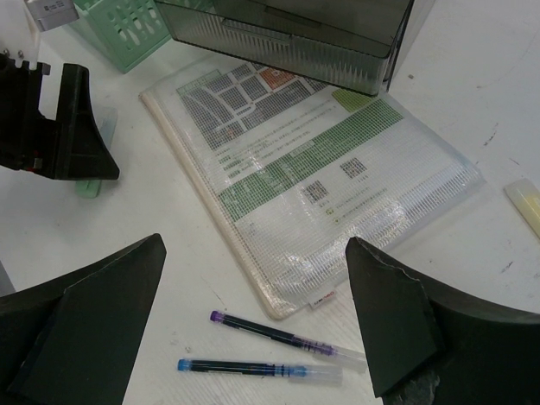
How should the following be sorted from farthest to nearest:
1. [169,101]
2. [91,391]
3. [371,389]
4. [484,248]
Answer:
[169,101], [484,248], [371,389], [91,391]

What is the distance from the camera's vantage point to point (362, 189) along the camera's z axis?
34.2cm

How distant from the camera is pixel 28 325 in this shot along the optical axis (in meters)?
0.066

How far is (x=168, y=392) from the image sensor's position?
0.948 feet

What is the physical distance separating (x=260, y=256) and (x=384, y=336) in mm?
226

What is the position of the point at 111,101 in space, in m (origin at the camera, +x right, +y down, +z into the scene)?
(-0.202, -0.129, 0.431)

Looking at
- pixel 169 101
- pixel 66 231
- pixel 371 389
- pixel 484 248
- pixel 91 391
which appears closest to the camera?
pixel 91 391

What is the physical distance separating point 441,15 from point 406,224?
0.288m

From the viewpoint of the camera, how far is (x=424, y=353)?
3.02 inches

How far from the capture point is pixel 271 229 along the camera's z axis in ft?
1.101

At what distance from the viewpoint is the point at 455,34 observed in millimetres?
409

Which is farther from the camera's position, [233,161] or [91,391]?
[233,161]

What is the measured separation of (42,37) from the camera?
1.629ft

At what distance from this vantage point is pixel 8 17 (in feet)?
0.819

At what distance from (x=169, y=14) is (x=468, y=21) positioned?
0.354m

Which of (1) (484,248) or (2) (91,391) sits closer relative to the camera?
(2) (91,391)

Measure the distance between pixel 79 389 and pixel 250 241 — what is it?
25.0 cm

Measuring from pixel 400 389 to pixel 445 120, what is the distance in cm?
34.3

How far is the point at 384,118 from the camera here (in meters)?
0.366

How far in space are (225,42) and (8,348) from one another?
1.126ft

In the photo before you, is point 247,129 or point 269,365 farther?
point 247,129

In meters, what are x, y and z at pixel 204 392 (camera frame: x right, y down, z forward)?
(-0.056, 0.163, 0.286)

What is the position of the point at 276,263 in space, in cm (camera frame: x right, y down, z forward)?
(0.6, 5.8, 32.1)
